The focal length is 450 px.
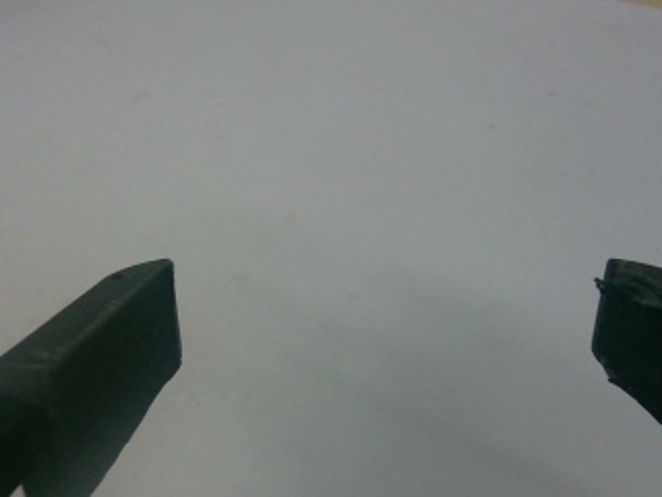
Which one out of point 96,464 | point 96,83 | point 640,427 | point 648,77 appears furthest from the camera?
point 96,83

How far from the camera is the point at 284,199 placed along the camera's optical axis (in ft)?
0.829

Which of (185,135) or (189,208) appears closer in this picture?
(189,208)

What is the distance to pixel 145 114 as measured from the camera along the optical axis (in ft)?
0.986

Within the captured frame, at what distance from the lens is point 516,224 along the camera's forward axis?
231 mm

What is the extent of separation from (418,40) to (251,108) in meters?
0.131

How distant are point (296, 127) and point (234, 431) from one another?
0.591 feet

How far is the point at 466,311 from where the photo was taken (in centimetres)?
20.8

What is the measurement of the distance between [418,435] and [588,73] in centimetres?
25.6

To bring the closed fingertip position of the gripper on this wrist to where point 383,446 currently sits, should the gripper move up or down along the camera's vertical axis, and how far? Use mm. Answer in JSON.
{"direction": "down", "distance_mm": 73}

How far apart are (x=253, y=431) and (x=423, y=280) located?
10.3 centimetres

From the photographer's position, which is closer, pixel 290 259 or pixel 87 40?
pixel 290 259

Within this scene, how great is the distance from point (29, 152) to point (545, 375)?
323 mm

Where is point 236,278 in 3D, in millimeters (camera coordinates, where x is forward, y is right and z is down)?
(228, -47, 15)

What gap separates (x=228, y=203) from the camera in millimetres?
254

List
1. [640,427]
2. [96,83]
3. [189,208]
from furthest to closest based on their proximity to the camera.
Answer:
[96,83] → [189,208] → [640,427]

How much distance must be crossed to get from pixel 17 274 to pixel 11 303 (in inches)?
0.69

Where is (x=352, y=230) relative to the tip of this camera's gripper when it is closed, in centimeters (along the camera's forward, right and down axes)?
(12.6, 0.0, -1.6)

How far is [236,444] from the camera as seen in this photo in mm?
186

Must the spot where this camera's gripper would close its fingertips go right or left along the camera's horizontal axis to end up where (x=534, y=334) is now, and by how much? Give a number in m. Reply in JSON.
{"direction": "right", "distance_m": 0.080}

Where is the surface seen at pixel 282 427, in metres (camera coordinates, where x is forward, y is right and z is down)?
(0.188, -0.020, 0.075)

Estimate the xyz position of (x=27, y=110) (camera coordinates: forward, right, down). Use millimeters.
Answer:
(313, -209, -95)

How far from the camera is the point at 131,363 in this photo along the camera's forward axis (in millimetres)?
77

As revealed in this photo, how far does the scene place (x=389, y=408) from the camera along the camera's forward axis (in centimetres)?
18.8

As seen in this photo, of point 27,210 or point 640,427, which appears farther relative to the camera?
point 27,210

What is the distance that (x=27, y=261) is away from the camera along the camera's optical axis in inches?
9.62

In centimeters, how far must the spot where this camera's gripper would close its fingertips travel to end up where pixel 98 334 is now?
6.4
